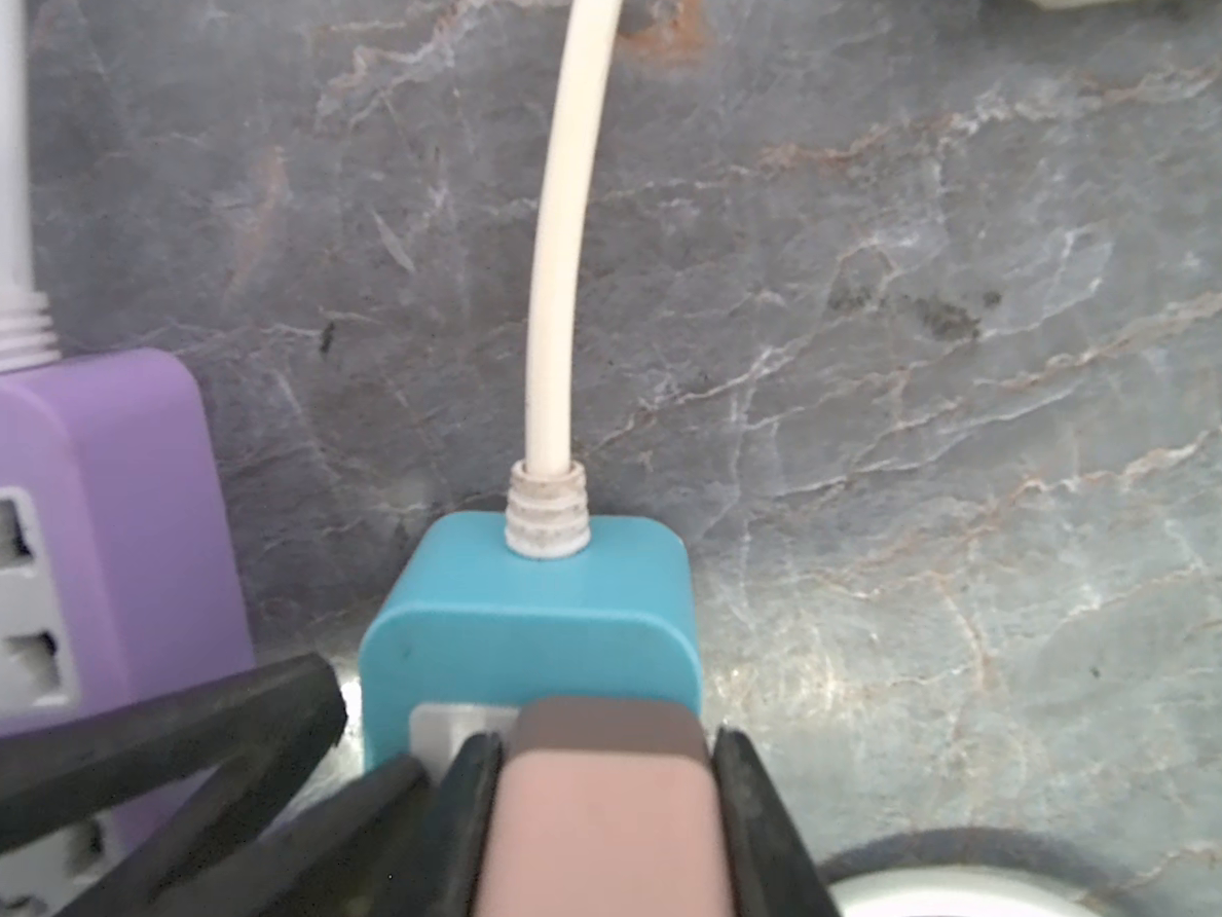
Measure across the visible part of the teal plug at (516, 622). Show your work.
Actual size ≈ 4.9 cm
Edges: (360, 648), (693, 594)
Size in pixels = √((693 − 360)² + (648 − 594)²) = 337 px
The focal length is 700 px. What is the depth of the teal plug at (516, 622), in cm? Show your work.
Depth = focal length × actual size ÷ size in pixels = 700 × 4.9 ÷ 337 = 10.2 cm
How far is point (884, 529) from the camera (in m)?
0.13
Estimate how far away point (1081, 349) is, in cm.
11.9
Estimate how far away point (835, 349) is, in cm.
12.1
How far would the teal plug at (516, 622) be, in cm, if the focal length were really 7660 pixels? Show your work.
Depth = focal length × actual size ÷ size in pixels = 7660 × 4.9 ÷ 337 = 111.4 cm
